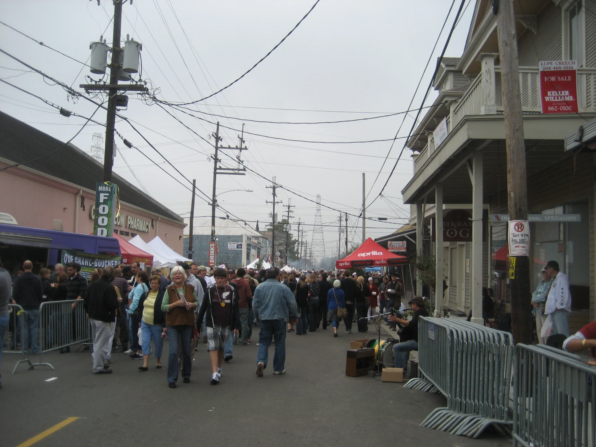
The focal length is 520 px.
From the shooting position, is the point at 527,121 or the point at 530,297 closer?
the point at 530,297

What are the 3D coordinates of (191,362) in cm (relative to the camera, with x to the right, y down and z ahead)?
(-183, 240, 902)

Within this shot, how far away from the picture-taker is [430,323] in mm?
7668

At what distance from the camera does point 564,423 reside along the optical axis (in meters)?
3.90

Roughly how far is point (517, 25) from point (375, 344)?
32.1 feet

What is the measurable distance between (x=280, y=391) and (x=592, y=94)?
7871 millimetres

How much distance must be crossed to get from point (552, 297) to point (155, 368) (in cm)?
694

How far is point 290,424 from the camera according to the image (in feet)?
19.6

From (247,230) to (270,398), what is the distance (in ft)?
235

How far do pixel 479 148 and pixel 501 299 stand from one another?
7.33 m

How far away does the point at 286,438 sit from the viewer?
5469mm

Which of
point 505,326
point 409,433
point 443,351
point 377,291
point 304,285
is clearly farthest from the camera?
point 377,291

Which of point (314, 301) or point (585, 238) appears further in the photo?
point (314, 301)

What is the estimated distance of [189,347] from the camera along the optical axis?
8125mm

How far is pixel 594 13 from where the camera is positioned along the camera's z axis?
1096 centimetres

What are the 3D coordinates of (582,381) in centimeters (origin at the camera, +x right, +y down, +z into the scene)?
(199, 110, 365)

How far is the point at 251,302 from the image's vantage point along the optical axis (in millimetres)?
13219

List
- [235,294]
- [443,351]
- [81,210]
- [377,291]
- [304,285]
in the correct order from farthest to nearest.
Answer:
[81,210]
[377,291]
[304,285]
[235,294]
[443,351]

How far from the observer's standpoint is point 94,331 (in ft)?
29.0

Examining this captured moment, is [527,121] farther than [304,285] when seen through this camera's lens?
No

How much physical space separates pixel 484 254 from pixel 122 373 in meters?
12.9

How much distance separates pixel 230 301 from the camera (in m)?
8.72

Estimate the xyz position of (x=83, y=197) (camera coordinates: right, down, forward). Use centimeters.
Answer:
(-998, -123, 2434)
